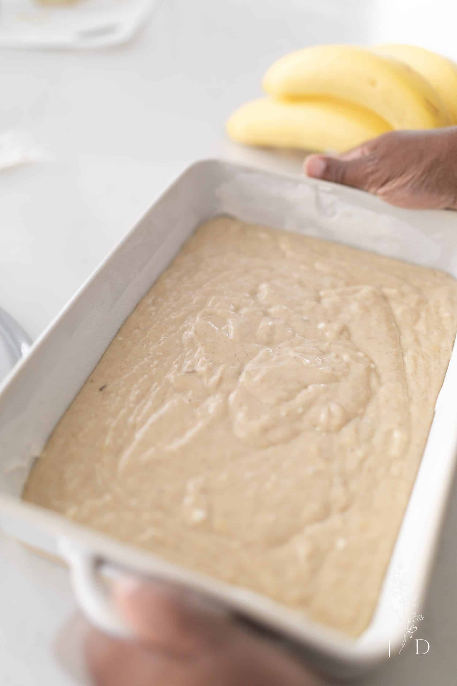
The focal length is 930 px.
[request] How far into the scene is the pan handle near (94, 588), counting from the camera? Measure in centimeters.
[reply] approx. 49.5cm
[request] I'd like to know the distance between the yellow banana near (359, 84) and the pan handle near (94, 588). Measure in centimeters.
[reply] approx. 55.7cm
[request] Is it the case that pixel (338, 392) lies farther from the camera than the yellow banana near (359, 84)? True or false?
[reply] false
